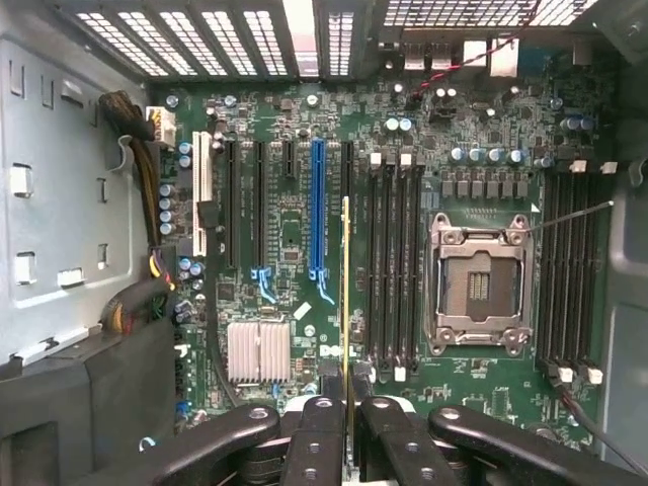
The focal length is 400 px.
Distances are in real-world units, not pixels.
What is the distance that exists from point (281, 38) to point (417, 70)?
0.098 metres

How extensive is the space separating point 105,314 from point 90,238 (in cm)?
4.4

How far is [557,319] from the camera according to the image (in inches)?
11.11

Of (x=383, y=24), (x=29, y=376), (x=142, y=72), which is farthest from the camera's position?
(x=142, y=72)

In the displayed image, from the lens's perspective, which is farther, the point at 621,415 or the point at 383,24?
the point at 621,415

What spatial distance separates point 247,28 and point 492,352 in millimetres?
265

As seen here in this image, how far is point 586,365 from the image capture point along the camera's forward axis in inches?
11.00

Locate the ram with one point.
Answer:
(346, 289)

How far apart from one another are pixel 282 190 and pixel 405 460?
22.9 centimetres

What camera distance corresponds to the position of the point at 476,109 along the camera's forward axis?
0.918 ft

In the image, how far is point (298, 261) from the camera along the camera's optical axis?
0.954 feet

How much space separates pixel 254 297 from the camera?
0.294 m

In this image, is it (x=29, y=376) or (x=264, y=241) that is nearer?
(x=29, y=376)

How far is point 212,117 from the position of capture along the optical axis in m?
0.280

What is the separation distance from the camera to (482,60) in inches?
9.86

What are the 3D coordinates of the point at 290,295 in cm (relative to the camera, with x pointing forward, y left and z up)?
(29.2, 2.4, -3.5)

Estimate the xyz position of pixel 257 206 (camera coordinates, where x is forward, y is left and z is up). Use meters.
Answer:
(0.280, 0.046, 0.029)

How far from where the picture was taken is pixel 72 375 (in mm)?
175
